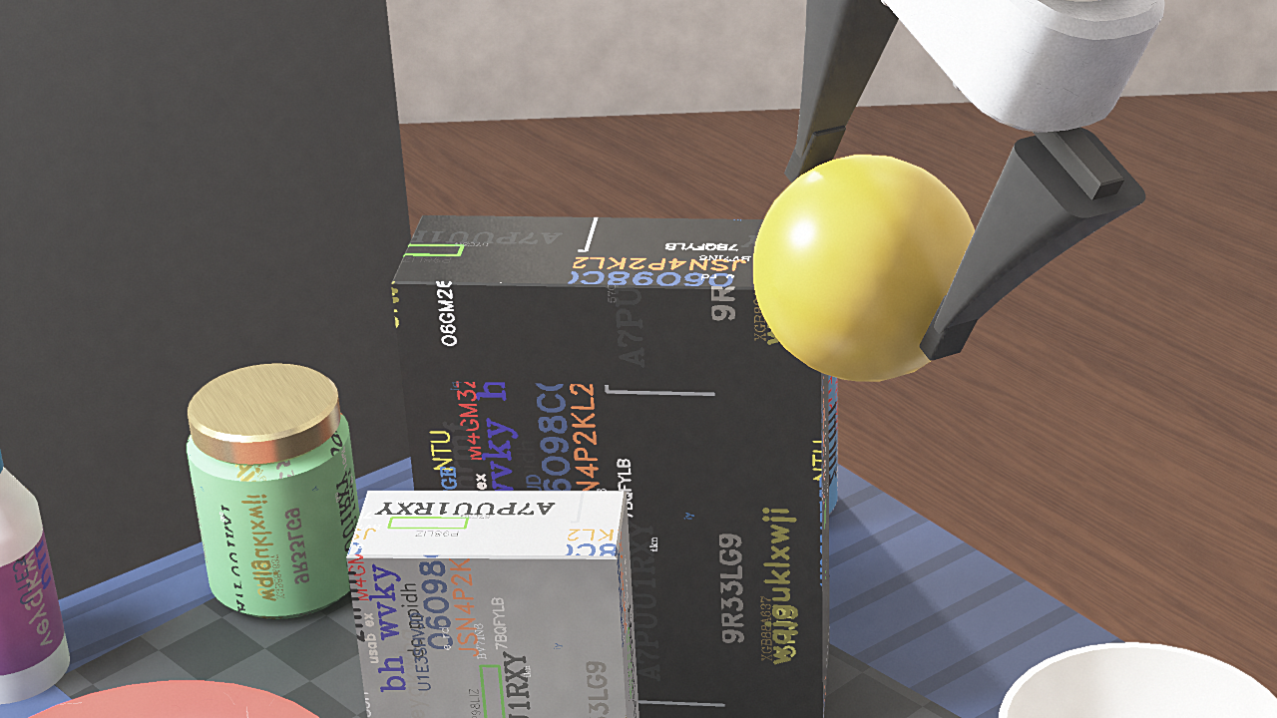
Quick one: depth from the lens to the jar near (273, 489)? 98cm
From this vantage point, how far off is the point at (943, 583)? 102cm
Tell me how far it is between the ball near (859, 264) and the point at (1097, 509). 216cm
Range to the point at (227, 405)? 99cm
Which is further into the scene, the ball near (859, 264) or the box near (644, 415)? the box
